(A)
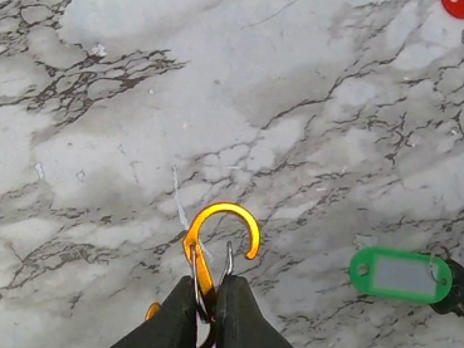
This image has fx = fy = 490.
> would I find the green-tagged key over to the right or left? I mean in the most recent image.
right
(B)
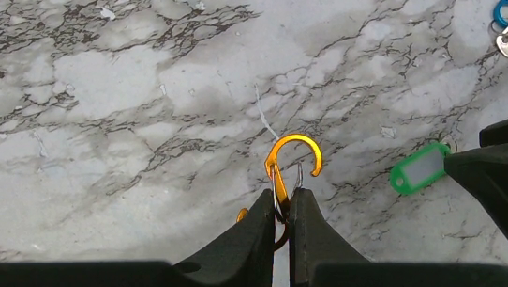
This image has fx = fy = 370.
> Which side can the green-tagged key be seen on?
right
